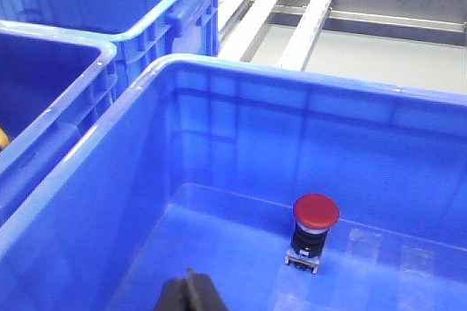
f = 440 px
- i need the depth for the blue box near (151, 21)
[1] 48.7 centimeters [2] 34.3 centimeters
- 1
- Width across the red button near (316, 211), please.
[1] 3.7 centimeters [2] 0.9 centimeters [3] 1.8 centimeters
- 1
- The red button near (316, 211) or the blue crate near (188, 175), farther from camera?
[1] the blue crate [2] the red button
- 1
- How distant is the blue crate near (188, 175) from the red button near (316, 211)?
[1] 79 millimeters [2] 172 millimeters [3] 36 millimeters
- 2
